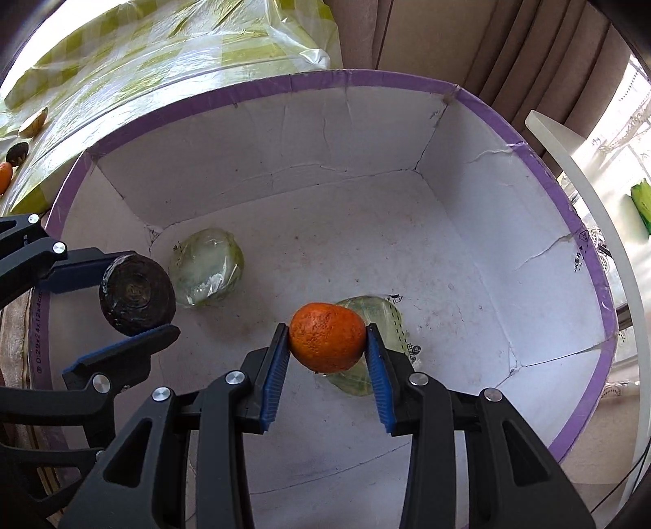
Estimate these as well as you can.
If columns are counted from the image's left edge, is the dark round fruit at pixel 136,291's column number minus the orange at pixel 326,335's positive or negative?
A. negative
B. positive
Answer: A
To stop the orange at pixel 326,335 from being pushed sideways into the dark round fruit at pixel 136,291, which side of the orange at pixel 326,335 should a stopper go on, left or right, as the camera sees it?
A. right
B. left
Answer: B
